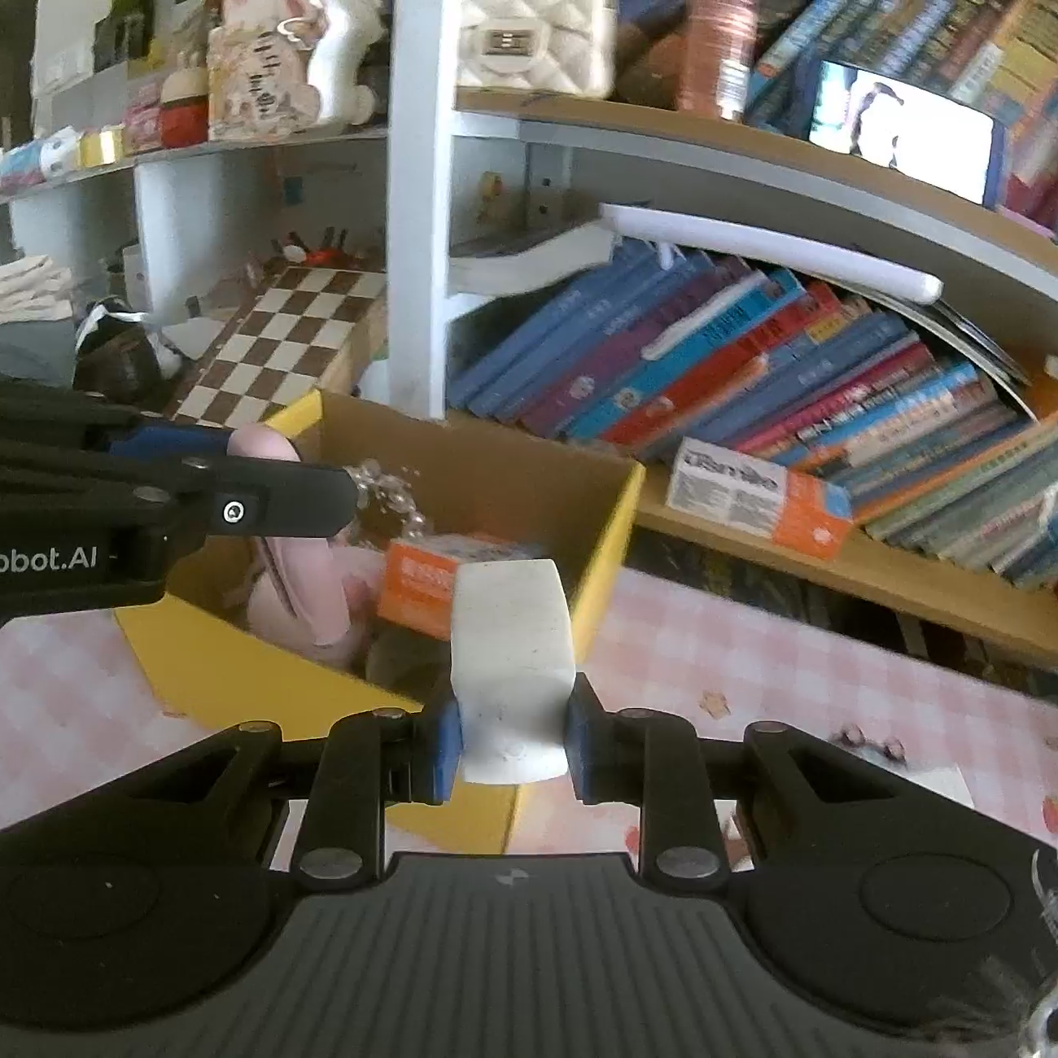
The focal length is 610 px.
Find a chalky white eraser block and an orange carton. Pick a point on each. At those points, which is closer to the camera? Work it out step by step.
Chalky white eraser block: pixel (512, 637), depth ≈ 13.3 cm
Orange carton: pixel (747, 494), depth ≈ 43.2 cm
Compare the depths: 13.3 < 43.2
Answer: chalky white eraser block
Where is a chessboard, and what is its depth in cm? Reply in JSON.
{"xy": [317, 325], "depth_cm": 48.3}
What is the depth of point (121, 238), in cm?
81.8
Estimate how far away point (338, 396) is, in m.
0.415
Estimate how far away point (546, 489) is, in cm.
39.1
